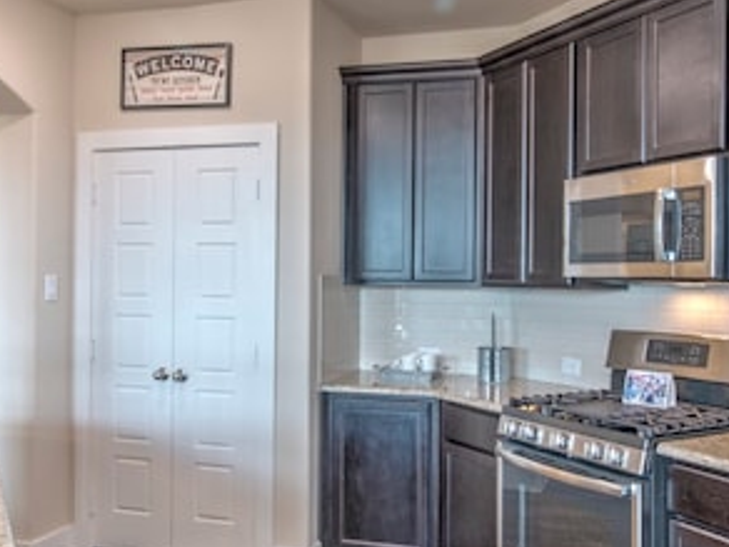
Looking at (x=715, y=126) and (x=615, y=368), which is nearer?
(x=715, y=126)

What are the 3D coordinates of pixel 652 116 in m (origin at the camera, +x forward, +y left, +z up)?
(2.95, -1.06, 0.57)

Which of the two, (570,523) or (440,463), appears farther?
(440,463)

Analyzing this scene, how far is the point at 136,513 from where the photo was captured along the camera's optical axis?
4087mm

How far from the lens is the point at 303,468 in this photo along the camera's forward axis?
386 cm

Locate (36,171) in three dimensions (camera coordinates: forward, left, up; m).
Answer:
(3.96, 1.58, 0.49)

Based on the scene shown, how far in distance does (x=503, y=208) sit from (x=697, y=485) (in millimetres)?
1716

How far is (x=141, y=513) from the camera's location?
13.4 feet

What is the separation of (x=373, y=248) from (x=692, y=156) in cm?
175

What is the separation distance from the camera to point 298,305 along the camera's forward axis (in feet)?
12.6

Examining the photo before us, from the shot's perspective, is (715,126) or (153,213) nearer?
(715,126)

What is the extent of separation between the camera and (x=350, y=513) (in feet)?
12.8

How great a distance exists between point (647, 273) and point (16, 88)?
292cm

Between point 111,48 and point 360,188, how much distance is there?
145cm

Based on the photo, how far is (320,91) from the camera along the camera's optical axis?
156 inches

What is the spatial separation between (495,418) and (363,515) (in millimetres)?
949

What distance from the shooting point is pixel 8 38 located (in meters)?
3.77

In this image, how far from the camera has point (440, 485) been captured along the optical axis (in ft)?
12.2

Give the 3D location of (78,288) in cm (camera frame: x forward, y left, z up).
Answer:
(417, 146, -8)

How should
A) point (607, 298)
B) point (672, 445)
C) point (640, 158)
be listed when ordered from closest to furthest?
point (672, 445), point (640, 158), point (607, 298)

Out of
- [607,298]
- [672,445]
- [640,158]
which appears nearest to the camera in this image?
[672,445]

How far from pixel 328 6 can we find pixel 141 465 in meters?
2.48

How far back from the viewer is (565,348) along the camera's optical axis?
152 inches
